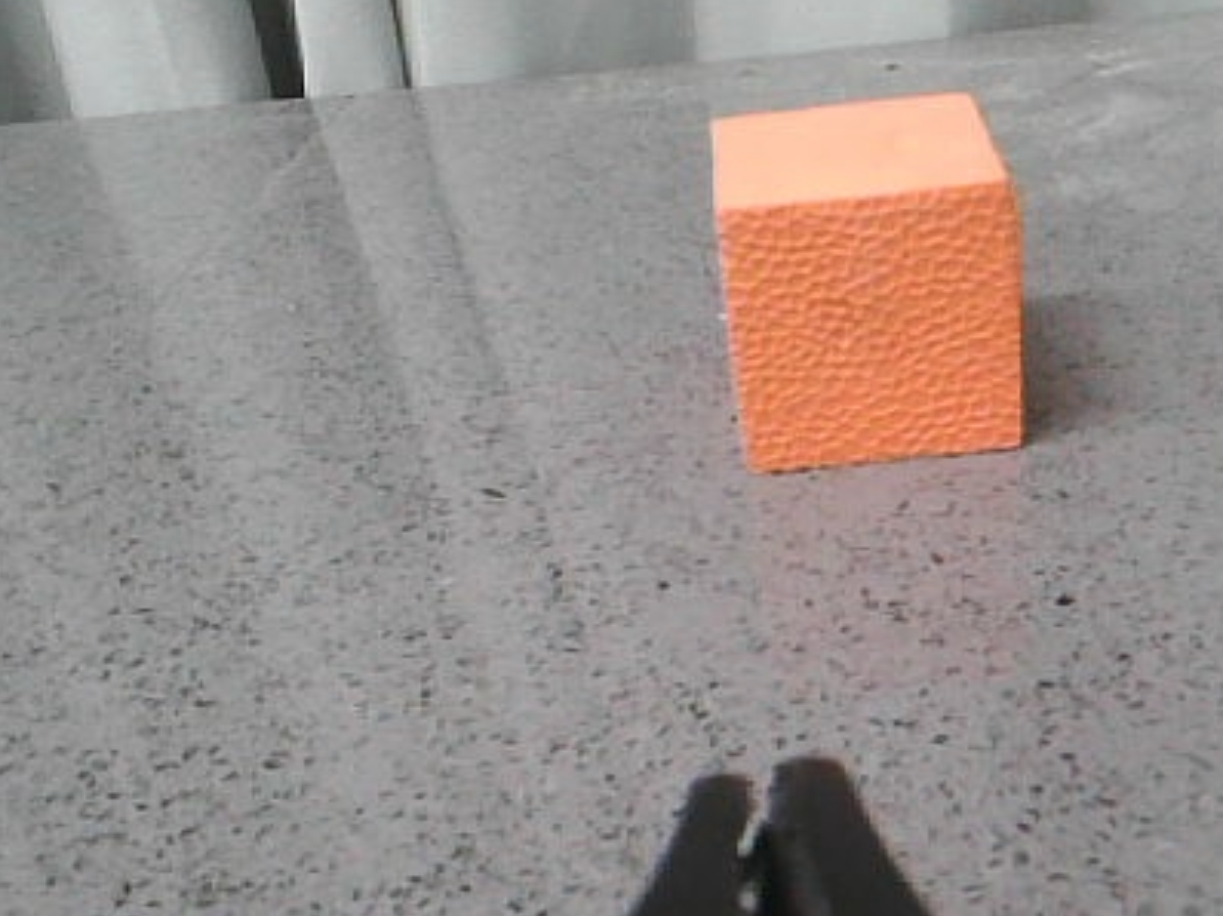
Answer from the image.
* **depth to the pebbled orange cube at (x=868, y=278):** 29.9 cm
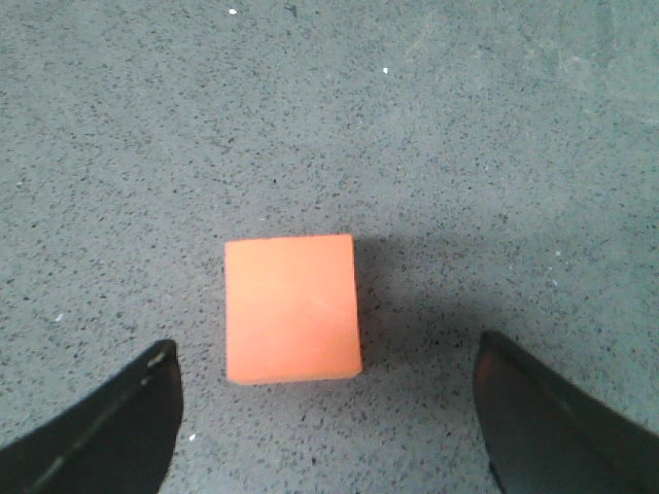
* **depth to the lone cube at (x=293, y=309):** 22.5 cm
